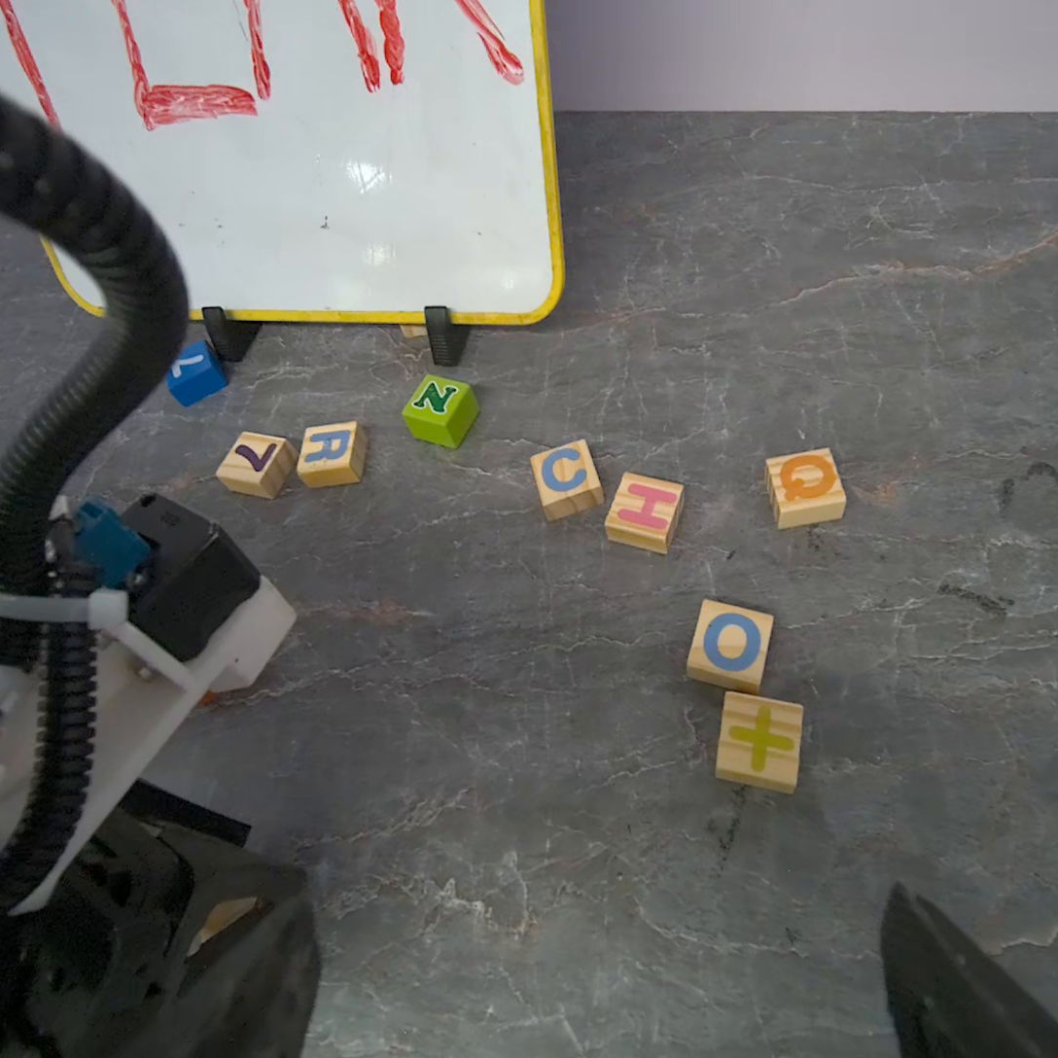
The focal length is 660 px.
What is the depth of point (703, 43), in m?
0.456
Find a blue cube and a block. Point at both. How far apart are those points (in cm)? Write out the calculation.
Blue cube: at (199, 378), depth ≈ 39.7 cm
Block: at (758, 756), depth ≈ 24.5 cm
Gap in the image plane ≈ 34.8 cm
Depth gap = 39.7 - 24.5 = 15.2 cm
Straight-line distance = sqrt(gap in the image plane^2 + depth gap^2) = sqrt(34.8^2 + 15.2^2) = 38.0 cm
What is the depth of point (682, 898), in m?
0.239
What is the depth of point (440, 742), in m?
0.280
